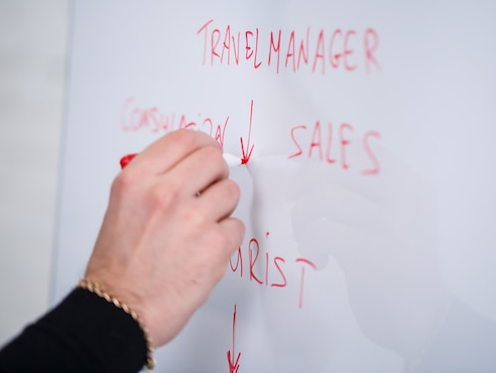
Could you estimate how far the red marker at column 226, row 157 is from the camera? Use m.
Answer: 0.406 metres
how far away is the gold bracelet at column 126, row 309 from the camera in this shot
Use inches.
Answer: 13.3 inches
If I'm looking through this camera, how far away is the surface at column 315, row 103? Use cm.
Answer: 38.6 centimetres
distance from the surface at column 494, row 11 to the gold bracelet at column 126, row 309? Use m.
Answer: 0.271 metres
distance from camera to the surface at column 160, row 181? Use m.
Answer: 0.359 metres
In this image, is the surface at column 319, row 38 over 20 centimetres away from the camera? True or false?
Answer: true
